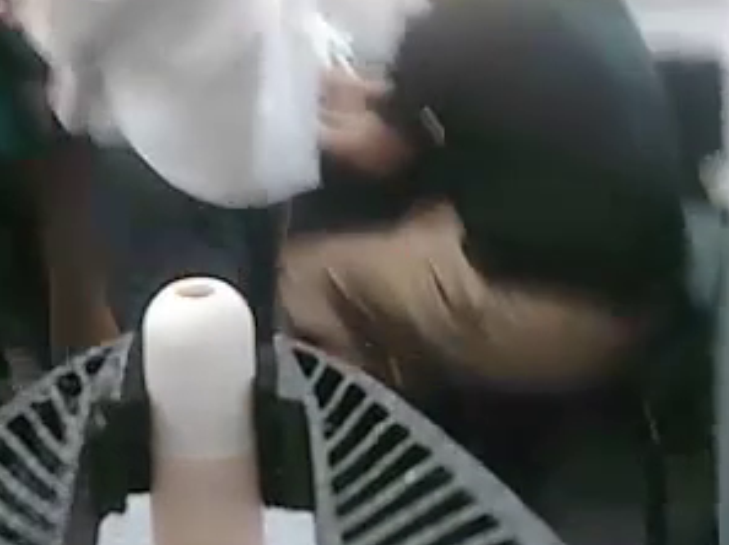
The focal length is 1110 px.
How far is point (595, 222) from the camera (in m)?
1.44
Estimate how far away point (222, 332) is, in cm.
12.6
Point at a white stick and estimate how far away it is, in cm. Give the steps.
Pixel: (207, 521)
Edge pixels: (154, 532), (262, 527)
Apparent span = √((262 - 154)² + (532 - 527)²) = 108 px
Real span ≈ 1.3 cm
Distance from the camera = focal length · real span / apparent span = 1110 · 1.3 / 108 = 13.4 cm
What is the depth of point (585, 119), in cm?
142.8
